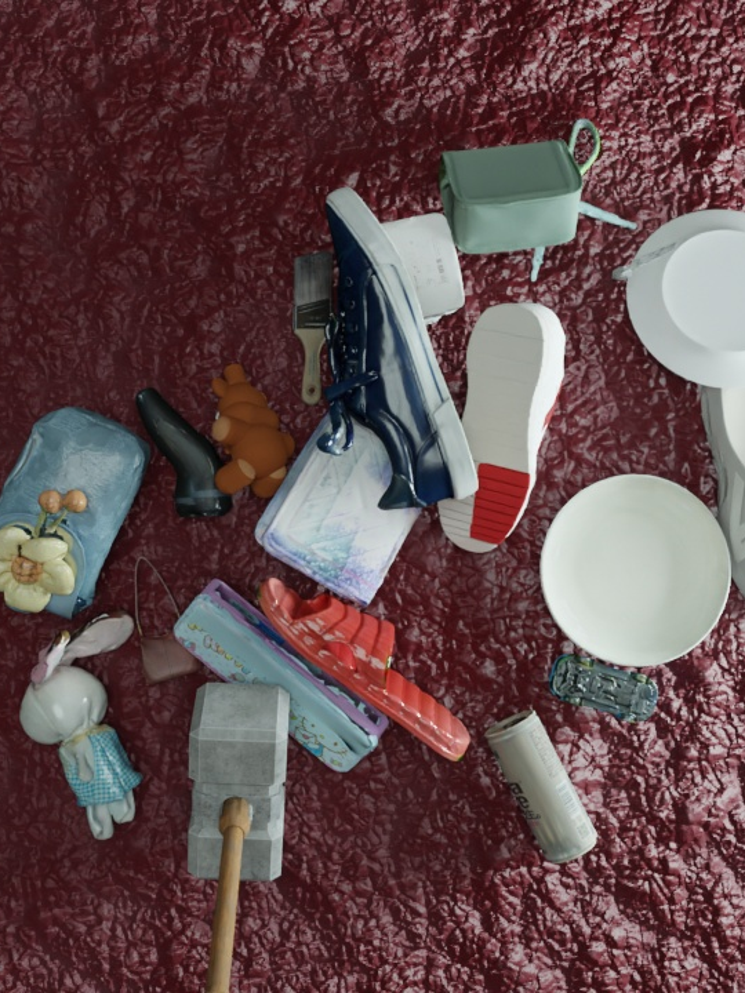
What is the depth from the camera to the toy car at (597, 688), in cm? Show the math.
Edge pixels: (550, 670), (656, 705)
Actual size across the view ≈ 10.7 cm
Apparent size = √((656 - 550)² + (705 - 670)²) = 112 px
Focal length ≈ 1270 px
Distance = focal length · actual size / apparent size = 1270 · 10.7 / 112 = 121.3 cm
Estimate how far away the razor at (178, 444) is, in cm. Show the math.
Edge pixels: (152, 387), (203, 517)
Actual size across the view ≈ 13.2 cm
Apparent size = √((203 - 152)² + (517 - 387)²) = 140 px
Distance = focal length · actual size / apparent size = 1270 · 13.2 / 140 = 119.7 cm
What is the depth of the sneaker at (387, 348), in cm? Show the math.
Edge pixels: (328, 193), (432, 505)
Actual size across the view ≈ 29.1 cm
Apparent size = √((432 - 328)² + (505 - 193)²) = 329 px
Distance = focal length · actual size / apparent size = 1270 · 29.1 / 329 = 112.3 cm
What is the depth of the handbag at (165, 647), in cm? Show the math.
Edge pixels: (138, 555), (175, 677)
Actual size across the view ≈ 12.1 cm
Apparent size = √((175 - 138)² + (677 - 555)²) = 127 px
Distance = focal length · actual size / apparent size = 1270 · 12.1 / 127 = 121.0 cm
